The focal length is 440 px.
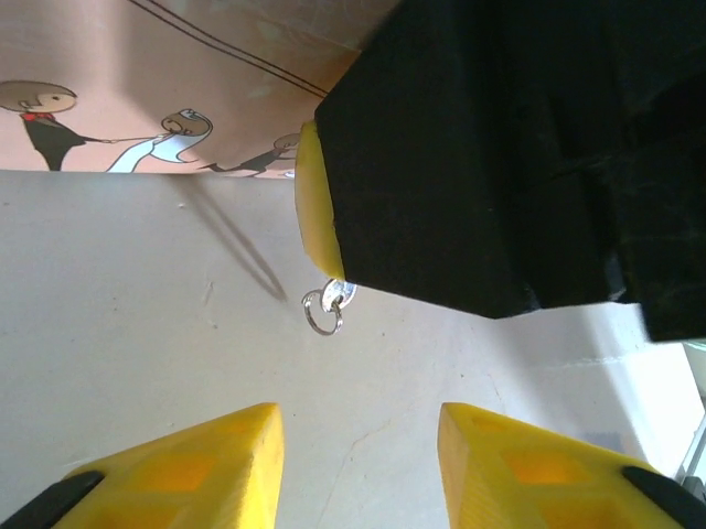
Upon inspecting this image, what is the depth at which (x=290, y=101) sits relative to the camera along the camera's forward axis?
10.0cm

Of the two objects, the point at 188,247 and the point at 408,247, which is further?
the point at 188,247

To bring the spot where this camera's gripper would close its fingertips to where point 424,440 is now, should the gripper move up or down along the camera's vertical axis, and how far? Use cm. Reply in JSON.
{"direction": "down", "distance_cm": 3.5}

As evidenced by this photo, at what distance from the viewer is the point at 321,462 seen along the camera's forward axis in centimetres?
13.7

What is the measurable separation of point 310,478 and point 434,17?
127 millimetres

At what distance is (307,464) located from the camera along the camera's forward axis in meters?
0.13

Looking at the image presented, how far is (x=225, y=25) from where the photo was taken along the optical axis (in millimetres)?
72

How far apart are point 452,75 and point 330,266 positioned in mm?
45

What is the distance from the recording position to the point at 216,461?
0.07 m

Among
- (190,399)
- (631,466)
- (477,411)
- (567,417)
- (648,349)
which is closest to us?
(631,466)

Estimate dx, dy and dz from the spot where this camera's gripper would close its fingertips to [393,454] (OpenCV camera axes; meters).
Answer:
(0.013, 0.035, 0.065)

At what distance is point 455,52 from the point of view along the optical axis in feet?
0.21

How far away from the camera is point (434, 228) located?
2.78 inches

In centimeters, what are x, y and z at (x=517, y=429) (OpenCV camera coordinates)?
(2.9, 2.9, 7.6)

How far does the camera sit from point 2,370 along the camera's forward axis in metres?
0.09

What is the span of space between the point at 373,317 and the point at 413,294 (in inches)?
3.69

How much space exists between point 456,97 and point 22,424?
107 millimetres

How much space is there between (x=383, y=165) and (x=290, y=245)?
8.1 centimetres

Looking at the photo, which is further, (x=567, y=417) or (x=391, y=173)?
(x=567, y=417)

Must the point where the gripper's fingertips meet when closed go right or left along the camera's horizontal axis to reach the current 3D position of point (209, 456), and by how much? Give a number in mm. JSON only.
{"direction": "left", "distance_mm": 25}

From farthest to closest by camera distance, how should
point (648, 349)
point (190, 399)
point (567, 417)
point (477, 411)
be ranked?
1. point (648, 349)
2. point (567, 417)
3. point (190, 399)
4. point (477, 411)

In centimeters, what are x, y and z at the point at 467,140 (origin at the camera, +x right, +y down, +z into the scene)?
(1.7, -1.8, 6.4)

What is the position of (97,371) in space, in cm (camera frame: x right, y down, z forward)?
(-6.1, 2.6, 10.2)

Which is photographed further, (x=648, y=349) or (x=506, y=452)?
(x=648, y=349)

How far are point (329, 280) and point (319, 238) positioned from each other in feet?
0.22

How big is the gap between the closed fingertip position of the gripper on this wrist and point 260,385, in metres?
0.05

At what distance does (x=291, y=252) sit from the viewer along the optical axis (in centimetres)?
15.1
